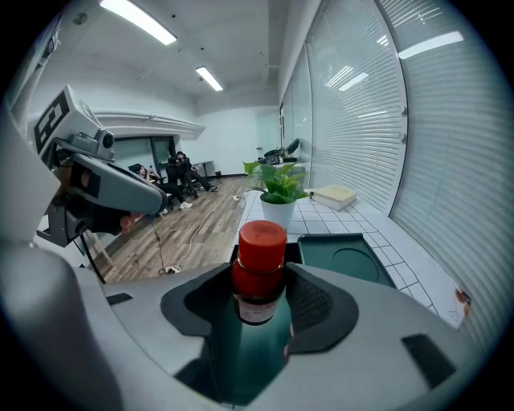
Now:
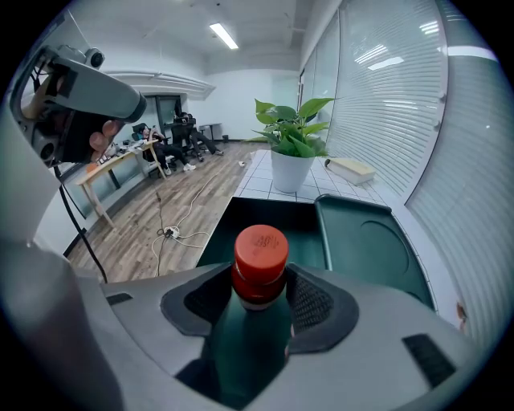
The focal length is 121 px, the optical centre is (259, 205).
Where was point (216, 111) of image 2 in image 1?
[208, 150]
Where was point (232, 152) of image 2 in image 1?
[226, 187]
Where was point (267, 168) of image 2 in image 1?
[259, 209]
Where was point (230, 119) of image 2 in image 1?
[221, 156]
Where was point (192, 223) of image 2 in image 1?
[193, 262]
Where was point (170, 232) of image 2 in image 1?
[172, 271]
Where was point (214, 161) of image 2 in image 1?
[209, 198]
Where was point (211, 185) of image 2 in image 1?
[208, 221]
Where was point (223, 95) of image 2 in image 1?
[213, 135]
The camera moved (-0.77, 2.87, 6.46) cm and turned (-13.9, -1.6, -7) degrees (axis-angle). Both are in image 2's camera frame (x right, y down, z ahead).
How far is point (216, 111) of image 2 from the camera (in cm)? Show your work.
Match in image 1: (208, 150)
Lens distortion: too large to triangulate
Estimated depth ~ 345.5 cm
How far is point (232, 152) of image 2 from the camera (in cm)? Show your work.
Match in image 1: (226, 187)
Lens distortion: small
Without the rotation = (226, 187) rotated by (13.9, 1.6, 7) degrees = (232, 151)
Disparity in y = 151 - 152 = -1 px, too small to triangulate
Estimated depth ~ 328.9 cm
